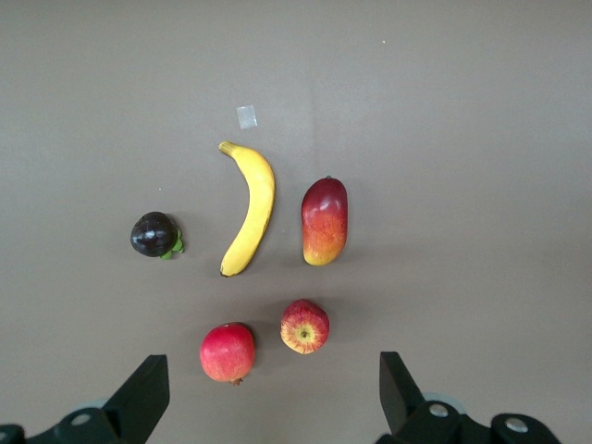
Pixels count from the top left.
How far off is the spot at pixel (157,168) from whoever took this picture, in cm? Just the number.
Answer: 51.2
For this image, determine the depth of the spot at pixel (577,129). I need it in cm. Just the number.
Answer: 49.6
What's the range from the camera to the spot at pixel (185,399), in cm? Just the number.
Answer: 56.3
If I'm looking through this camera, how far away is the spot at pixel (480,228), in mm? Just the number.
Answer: 517
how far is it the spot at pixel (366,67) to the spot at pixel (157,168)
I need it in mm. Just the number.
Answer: 325
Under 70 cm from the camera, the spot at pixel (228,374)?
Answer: Yes.
